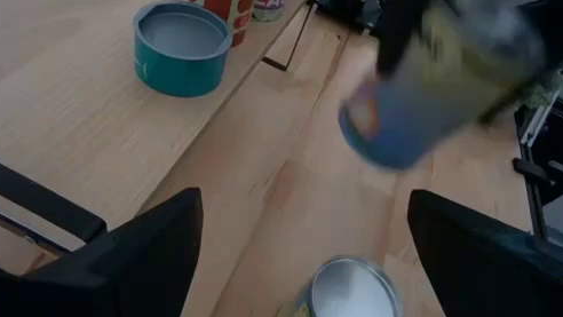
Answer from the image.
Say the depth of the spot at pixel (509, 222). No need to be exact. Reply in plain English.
496mm, roughly.
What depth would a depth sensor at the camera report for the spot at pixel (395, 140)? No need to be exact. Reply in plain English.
Maybe 221mm.
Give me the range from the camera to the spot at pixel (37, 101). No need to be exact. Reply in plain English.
Somewhere near 211mm.
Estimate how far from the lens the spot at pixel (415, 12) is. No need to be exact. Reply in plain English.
Roughly 179mm.
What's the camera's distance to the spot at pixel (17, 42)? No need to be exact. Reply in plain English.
About 232mm.
